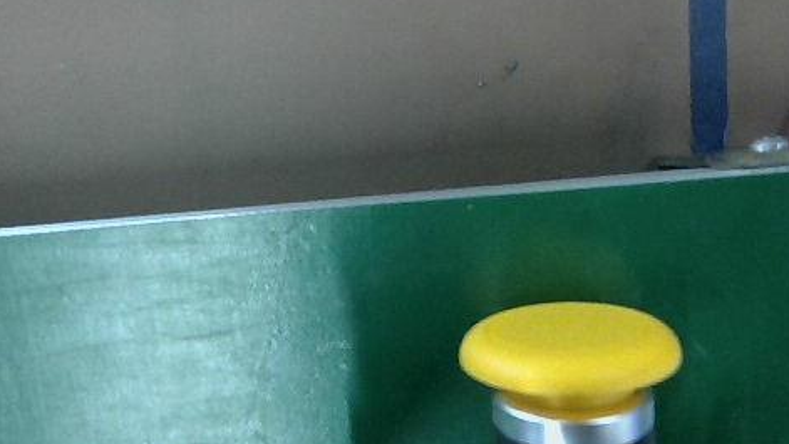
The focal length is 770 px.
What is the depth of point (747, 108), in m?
0.22
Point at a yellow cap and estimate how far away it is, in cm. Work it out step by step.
Position in the image: (562, 359)
Edges: (461, 360), (680, 360)
Apparent span = 680 - 461 = 219 px
Real span ~ 4.2 cm
Distance from the camera = focal length * real span / apparent span = 770 * 4.2 / 219 = 14.8 cm
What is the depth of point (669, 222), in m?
0.16
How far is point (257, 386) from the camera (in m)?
0.17
